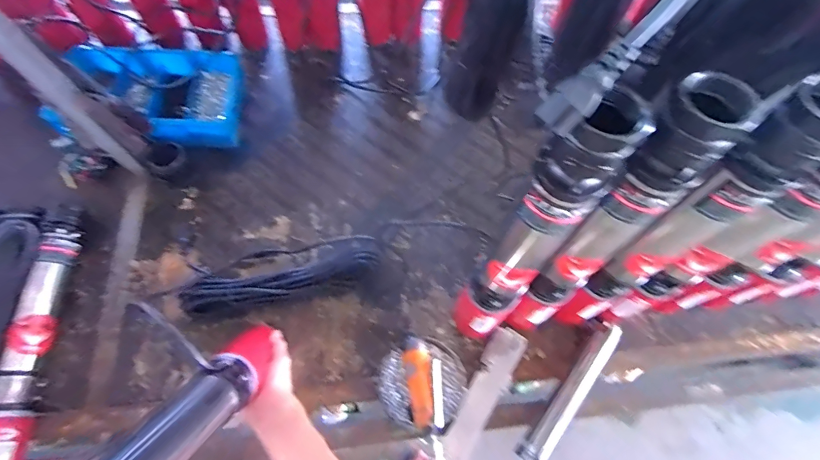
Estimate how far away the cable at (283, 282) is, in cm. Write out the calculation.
Endpoints: (179, 299), (379, 247)
Actual size ≈ 37.3 cm
Size in the image = √((379 − 179)² + (299 − 247)²) = 207 px
Focal length ≈ 410 px
Distance from the camera = focal length × actual size ÷ size in the image = 410 × 37.3 ÷ 207 = 73.9 cm
